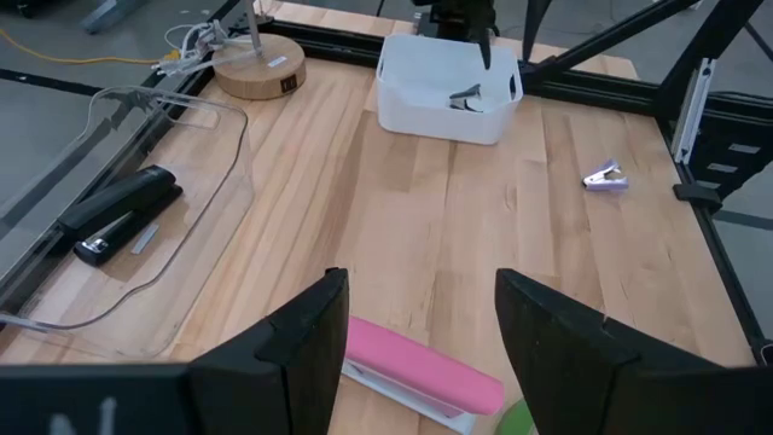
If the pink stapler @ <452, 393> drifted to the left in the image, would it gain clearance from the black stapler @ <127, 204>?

no

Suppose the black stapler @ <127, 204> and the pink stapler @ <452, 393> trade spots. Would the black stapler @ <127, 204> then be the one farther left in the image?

no

